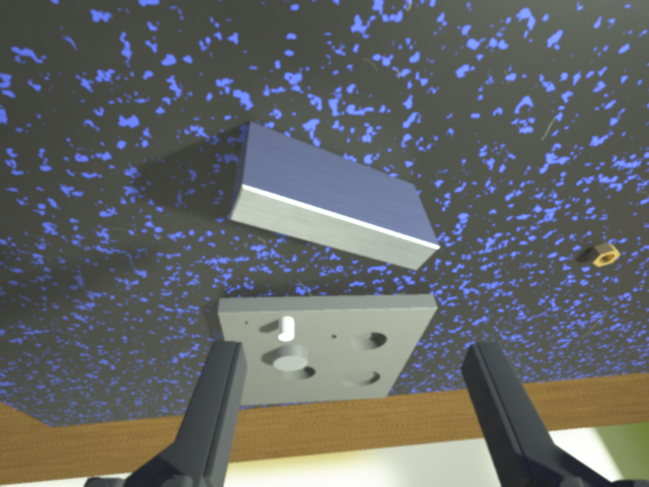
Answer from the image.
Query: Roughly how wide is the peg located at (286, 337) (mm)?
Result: 11
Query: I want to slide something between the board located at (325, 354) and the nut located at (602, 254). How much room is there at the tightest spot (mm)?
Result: 118
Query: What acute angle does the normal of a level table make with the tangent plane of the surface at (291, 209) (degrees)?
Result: 89
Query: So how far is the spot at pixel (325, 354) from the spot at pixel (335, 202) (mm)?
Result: 210
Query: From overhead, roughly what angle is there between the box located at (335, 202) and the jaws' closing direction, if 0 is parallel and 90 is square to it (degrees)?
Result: 26
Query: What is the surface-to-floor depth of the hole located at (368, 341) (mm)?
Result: 12
